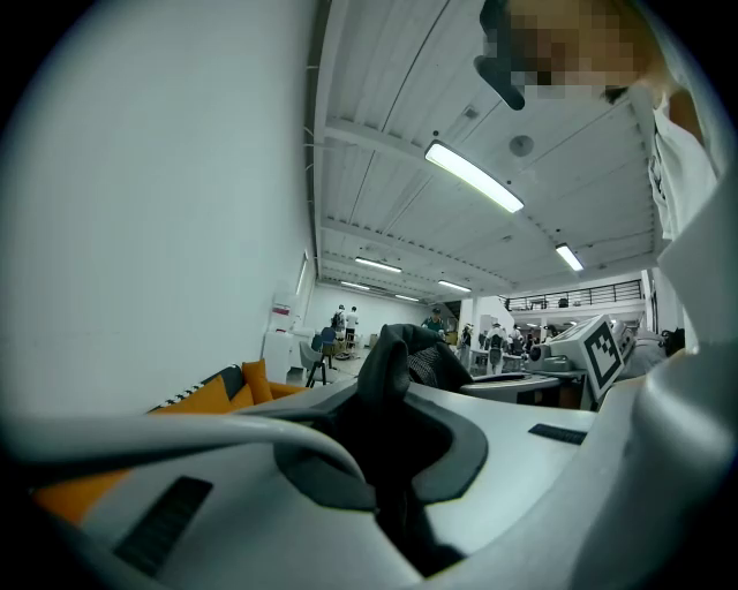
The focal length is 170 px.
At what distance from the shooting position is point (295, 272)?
2699mm

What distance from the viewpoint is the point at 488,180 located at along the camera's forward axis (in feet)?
3.815

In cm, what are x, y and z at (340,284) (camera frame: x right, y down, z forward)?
(-73.3, -26.2, 427.9)

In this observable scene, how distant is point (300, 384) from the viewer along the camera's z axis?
231.7 cm

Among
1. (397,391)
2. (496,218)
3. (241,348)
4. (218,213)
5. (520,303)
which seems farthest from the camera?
(520,303)

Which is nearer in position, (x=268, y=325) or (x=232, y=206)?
(x=232, y=206)

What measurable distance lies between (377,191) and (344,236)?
4.627ft

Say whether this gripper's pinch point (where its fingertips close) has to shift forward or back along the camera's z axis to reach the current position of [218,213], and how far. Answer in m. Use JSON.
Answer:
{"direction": "forward", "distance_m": 0.496}

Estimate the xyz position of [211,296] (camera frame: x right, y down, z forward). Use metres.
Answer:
(-0.804, 0.011, 0.702)

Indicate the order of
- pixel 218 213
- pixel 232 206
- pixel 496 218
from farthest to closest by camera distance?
pixel 496 218 → pixel 232 206 → pixel 218 213

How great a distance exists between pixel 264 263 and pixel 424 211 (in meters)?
2.119

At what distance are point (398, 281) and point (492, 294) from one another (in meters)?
2.579

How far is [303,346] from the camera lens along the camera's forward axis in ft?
6.199

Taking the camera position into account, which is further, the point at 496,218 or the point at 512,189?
the point at 496,218

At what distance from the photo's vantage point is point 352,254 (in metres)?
4.076

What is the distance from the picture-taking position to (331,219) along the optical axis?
288.5 centimetres

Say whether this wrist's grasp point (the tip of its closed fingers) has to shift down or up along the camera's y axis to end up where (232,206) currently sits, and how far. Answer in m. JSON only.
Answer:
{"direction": "up", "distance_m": 0.502}

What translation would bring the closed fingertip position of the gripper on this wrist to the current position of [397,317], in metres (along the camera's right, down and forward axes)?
(0.706, 0.554, 4.403)

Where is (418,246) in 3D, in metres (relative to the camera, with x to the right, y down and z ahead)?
(0.954, -0.971, 3.330)

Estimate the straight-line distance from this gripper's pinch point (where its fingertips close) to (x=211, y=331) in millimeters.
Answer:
1070

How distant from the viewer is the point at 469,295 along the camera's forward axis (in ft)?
13.946

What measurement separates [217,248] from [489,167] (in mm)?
2284

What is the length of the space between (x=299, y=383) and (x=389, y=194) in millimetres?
2962

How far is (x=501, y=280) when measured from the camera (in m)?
3.835

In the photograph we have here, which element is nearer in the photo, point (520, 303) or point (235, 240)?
point (235, 240)

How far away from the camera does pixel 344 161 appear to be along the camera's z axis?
64.69 inches

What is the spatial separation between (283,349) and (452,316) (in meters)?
4.183
